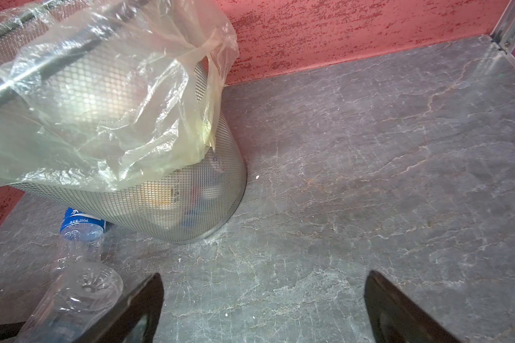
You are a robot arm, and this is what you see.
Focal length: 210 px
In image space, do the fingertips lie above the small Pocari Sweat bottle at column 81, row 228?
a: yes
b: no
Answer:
b: no
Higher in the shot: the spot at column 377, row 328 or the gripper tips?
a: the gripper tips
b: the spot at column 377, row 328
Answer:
a: the gripper tips
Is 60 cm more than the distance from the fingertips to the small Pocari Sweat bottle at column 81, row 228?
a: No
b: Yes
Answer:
b: Yes
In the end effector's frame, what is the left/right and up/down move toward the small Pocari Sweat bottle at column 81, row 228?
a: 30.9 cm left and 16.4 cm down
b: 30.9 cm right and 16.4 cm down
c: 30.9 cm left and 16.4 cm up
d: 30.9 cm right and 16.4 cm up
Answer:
a: 30.9 cm left and 16.4 cm down
